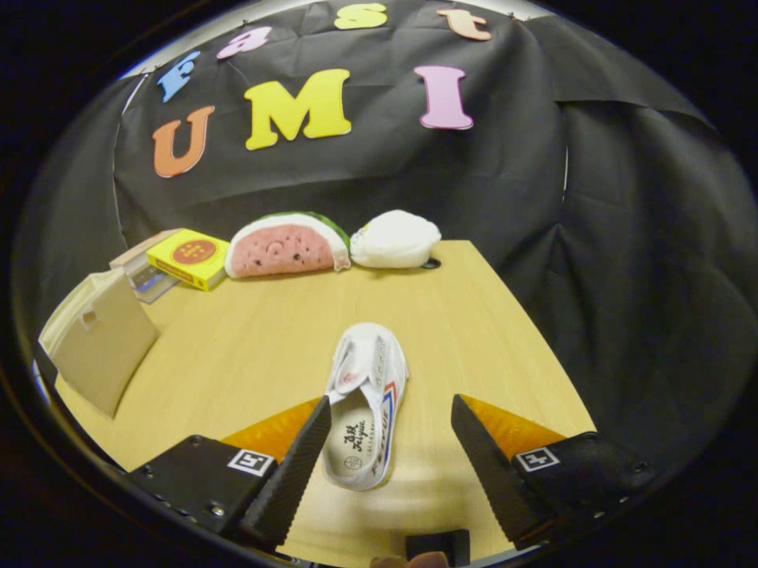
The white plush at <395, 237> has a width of 19.1 cm.
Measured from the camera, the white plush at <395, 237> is 49.1 cm away.
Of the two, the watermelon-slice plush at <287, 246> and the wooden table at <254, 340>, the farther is the watermelon-slice plush.
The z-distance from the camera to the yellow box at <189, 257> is 48.7 cm.
